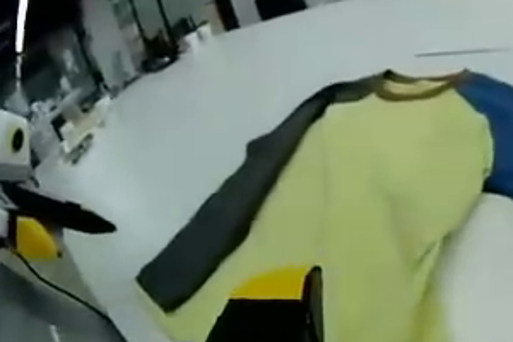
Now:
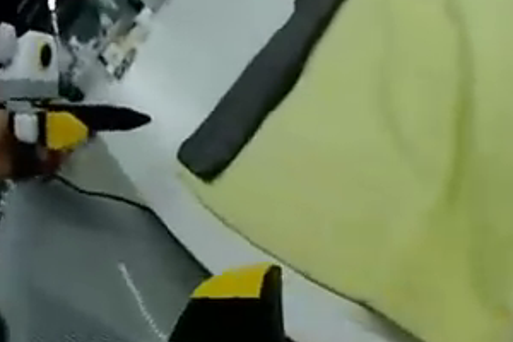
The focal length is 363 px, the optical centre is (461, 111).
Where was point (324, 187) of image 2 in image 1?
hidden
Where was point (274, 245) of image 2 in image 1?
out of view
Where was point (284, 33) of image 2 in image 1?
[237, 180]
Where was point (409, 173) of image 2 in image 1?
[343, 332]
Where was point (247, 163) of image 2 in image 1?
[204, 298]
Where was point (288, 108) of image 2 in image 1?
[240, 255]
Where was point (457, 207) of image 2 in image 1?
out of view
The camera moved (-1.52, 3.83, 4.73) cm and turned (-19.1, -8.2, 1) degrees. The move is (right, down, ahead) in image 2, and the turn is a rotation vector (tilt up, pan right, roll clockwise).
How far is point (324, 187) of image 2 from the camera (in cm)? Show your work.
Same point in image 1: hidden, so can't triangulate
Estimated depth ≈ 20.9 cm
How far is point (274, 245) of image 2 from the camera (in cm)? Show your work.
Same point in image 1: out of view, so can't triangulate
Estimated depth ≈ 18.9 cm
